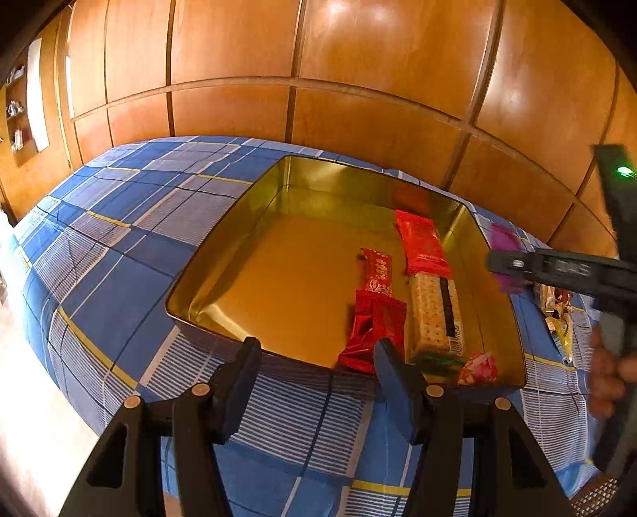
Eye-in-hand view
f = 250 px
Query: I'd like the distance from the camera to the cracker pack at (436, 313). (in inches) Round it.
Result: 8 inches
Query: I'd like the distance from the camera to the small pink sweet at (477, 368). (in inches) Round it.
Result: 6 inches
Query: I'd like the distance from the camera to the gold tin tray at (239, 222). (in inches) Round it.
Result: 9 inches
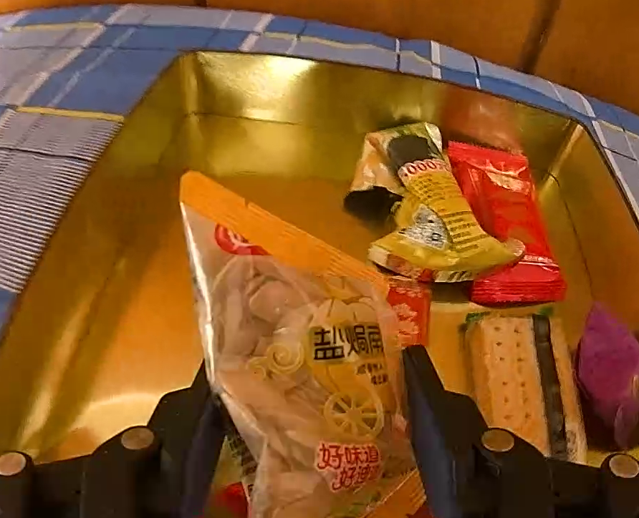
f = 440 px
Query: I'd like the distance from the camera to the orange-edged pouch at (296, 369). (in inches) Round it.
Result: 4 inches
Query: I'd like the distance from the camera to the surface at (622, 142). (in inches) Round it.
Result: 14 inches
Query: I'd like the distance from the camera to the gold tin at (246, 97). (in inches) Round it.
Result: 11 inches
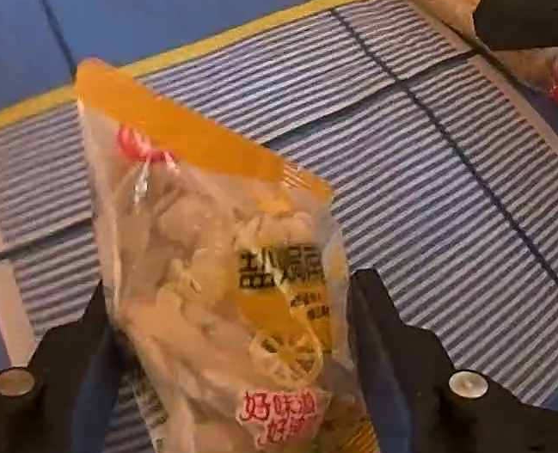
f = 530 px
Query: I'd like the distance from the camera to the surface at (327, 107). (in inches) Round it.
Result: 6 inches
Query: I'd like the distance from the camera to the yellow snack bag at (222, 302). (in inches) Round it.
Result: 4 inches
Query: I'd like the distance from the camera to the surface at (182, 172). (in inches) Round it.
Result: 4 inches
